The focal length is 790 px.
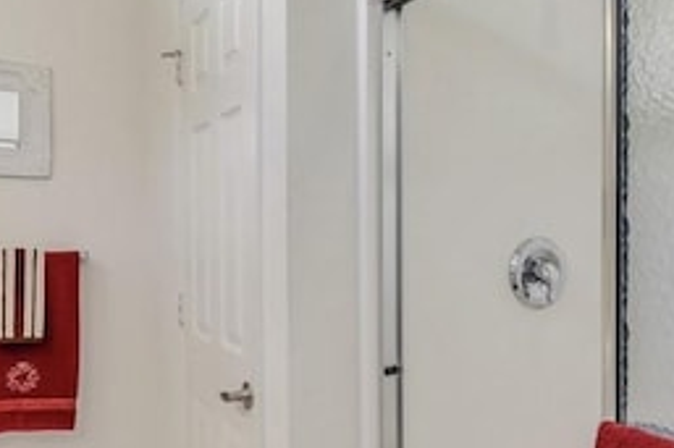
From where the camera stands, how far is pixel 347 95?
5.69ft

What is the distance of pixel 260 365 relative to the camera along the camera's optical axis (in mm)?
1837

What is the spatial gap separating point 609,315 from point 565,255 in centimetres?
82

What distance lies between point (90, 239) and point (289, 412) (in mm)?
1396

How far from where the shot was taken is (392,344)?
1713 millimetres

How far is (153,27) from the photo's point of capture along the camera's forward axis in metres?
2.81

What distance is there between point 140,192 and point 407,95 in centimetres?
142

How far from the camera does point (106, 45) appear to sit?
2.86m

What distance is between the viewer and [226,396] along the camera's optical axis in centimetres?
198

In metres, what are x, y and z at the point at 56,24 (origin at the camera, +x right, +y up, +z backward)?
(-0.89, 0.65, -2.80)

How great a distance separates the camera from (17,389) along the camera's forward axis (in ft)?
8.75

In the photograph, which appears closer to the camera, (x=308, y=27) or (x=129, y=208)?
(x=308, y=27)

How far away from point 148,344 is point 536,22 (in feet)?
5.81

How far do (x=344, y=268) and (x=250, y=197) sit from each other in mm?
326

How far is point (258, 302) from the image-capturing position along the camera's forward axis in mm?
1860

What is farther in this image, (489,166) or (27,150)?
(27,150)

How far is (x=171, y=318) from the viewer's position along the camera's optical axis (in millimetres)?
2658

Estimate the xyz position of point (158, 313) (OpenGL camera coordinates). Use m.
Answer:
(-0.58, -0.31, -2.84)

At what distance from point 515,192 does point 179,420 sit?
1.35 metres

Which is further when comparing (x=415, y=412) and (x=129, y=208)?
(x=129, y=208)

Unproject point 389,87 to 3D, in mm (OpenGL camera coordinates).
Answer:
(123, 296, -1721)
